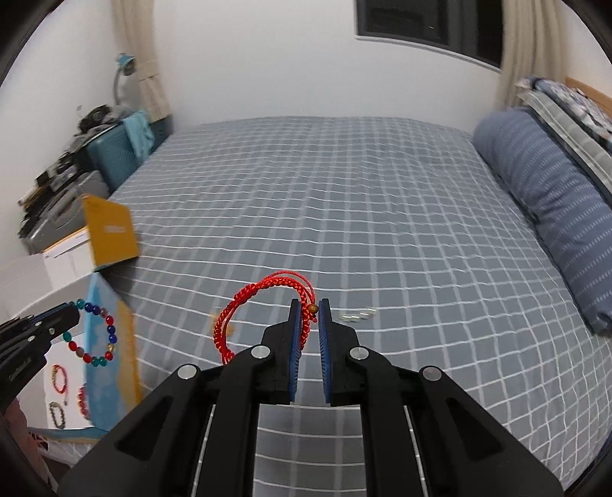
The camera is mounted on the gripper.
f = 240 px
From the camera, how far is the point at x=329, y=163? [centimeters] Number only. 69.7
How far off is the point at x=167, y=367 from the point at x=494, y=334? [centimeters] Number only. 48.9
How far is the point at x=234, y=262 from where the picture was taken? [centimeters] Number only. 41.0
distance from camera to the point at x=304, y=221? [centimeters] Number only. 49.9
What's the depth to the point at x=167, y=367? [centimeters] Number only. 25.7
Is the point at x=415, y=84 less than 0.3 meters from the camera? no
